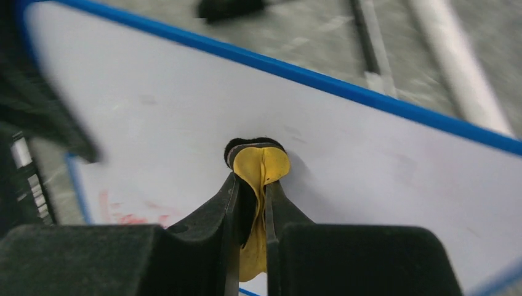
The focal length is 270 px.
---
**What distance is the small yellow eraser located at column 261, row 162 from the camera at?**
Approximately 0.127 m.

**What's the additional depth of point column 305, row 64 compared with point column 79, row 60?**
0.129 m behind.

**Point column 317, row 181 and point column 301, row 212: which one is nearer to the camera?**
Point column 301, row 212, by the look of it.

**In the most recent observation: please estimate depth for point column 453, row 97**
Estimated at 0.250 m.

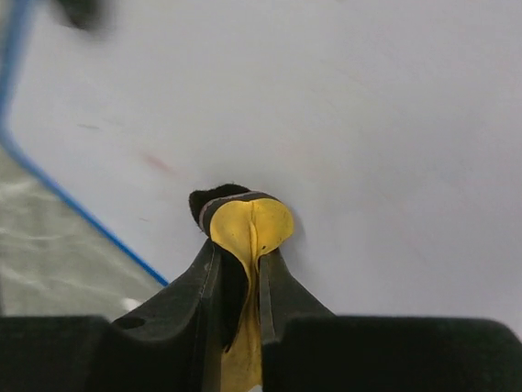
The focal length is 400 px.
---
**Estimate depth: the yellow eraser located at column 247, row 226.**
That's 0.126 m.

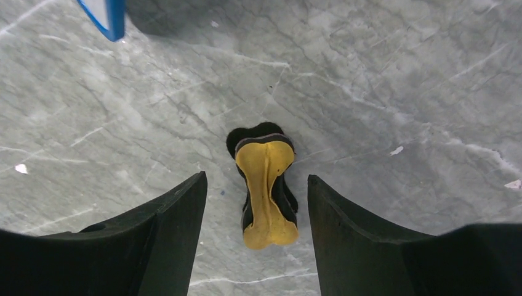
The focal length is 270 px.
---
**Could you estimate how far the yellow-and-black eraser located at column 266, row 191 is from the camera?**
About 0.152 m.

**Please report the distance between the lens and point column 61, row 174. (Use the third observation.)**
0.195 m from the camera.

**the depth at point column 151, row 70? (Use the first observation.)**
0.134 m from the camera.

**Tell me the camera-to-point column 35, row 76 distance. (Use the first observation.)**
It's about 0.150 m away.

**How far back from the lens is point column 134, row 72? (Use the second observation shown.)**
Somewhere near 0.208 m.

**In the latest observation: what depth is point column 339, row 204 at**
0.096 m, roughly.

